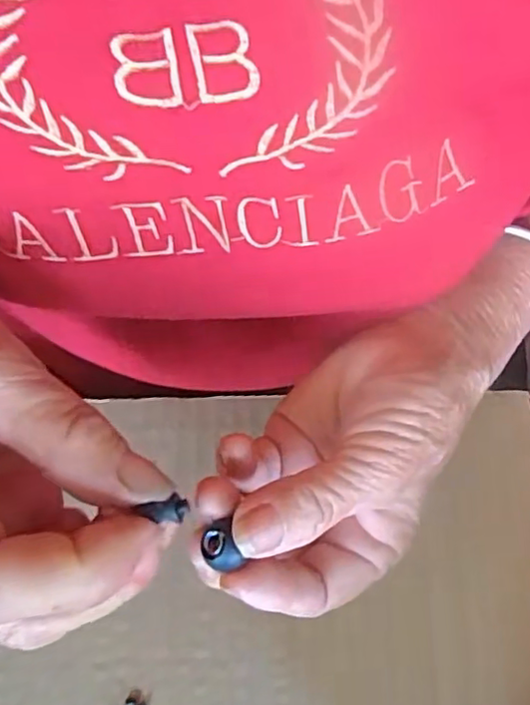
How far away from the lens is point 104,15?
0.526 feet

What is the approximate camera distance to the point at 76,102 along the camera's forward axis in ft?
0.59

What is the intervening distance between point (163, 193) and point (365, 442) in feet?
0.33

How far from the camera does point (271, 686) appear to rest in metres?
0.24

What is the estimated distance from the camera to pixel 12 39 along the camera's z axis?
0.17m

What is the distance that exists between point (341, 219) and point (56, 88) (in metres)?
0.09

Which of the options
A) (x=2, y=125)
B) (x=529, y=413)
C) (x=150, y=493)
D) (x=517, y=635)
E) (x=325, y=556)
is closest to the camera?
(x=150, y=493)

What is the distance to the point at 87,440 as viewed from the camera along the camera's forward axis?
0.16 m

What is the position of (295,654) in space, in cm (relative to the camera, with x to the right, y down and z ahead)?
(1.3, 13.0, 24.9)

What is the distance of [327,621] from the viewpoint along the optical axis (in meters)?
0.25

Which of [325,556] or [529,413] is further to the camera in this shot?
[529,413]

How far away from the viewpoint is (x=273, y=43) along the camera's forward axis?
168 mm

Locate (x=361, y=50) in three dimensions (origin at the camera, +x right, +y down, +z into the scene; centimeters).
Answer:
(2.6, -7.5, 16.7)

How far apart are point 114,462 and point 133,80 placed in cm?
9.8

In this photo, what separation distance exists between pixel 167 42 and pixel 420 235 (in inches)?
3.94

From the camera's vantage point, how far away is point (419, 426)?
20.4 cm

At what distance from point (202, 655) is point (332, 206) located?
0.19m

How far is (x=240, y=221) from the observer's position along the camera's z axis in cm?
21.0

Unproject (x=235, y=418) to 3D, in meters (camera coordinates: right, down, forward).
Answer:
(-0.013, 0.034, 0.303)

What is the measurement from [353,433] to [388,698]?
125mm

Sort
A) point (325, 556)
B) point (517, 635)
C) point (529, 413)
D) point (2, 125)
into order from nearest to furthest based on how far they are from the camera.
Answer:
1. point (2, 125)
2. point (325, 556)
3. point (517, 635)
4. point (529, 413)

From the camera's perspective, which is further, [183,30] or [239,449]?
[239,449]

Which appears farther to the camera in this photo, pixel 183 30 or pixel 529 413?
pixel 529 413
